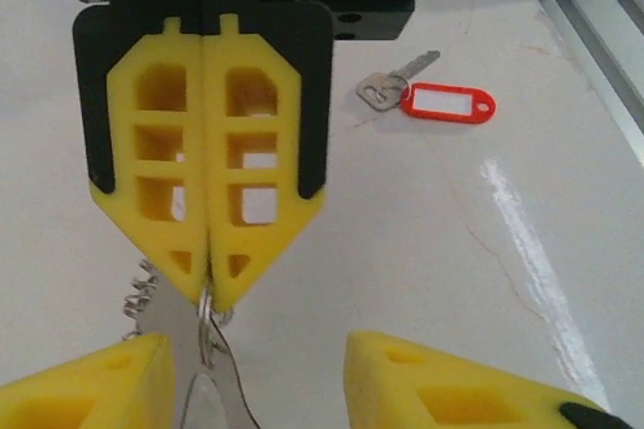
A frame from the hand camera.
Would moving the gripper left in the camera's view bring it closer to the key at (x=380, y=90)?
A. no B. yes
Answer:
A
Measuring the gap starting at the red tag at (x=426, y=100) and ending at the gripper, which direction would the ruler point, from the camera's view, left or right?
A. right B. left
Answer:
B
